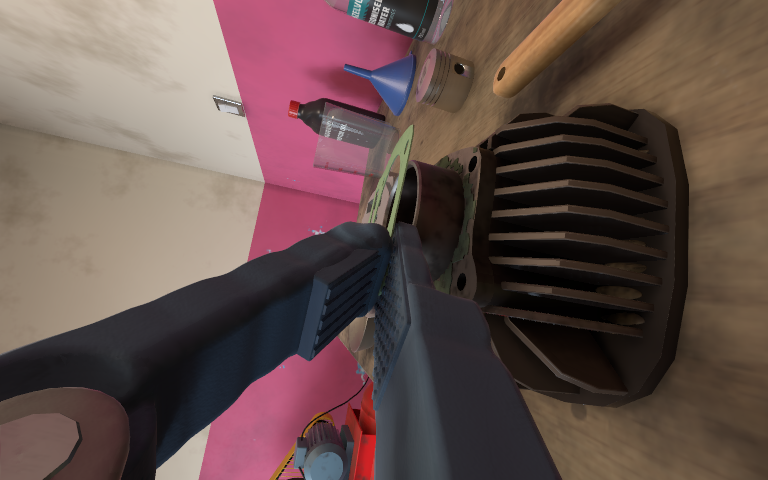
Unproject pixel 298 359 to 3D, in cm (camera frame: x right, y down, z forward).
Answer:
(-48.1, 67.2, 186.3)

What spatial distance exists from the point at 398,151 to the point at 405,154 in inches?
1.10

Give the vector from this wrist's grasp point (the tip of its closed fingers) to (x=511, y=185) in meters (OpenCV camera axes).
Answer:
(0.058, -0.030, 0.006)

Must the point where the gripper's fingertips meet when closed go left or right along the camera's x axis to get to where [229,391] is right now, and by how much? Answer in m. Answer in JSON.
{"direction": "left", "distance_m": 0.033}

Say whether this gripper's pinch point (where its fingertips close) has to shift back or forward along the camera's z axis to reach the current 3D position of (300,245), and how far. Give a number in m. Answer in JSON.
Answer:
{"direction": "back", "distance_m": 0.047}

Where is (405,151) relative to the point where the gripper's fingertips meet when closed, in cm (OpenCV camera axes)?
(1.0, -4.6, 0.6)

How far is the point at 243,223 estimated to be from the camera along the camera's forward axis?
1867mm

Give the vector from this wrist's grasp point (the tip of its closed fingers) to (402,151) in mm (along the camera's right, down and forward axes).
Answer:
(9, -47, 11)

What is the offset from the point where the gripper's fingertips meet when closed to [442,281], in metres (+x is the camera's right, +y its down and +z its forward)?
(0.029, 0.014, 0.016)

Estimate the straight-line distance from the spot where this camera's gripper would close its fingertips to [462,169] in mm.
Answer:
59

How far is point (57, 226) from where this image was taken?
1.637 metres

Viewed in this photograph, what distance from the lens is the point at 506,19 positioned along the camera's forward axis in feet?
0.999

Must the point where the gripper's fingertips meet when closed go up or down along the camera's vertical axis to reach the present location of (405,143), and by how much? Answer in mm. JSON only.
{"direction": "up", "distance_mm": 50}

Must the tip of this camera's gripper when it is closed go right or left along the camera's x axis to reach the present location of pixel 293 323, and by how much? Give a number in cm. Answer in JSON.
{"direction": "left", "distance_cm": 2.3}

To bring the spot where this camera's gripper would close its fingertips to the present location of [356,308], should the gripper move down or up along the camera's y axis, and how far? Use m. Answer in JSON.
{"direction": "down", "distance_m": 0.018}

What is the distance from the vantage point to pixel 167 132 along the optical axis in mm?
1399

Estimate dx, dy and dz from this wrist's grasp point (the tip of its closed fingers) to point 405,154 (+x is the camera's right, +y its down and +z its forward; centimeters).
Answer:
(1.0, -4.3, 0.0)

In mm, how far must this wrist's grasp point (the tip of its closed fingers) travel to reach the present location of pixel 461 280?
37
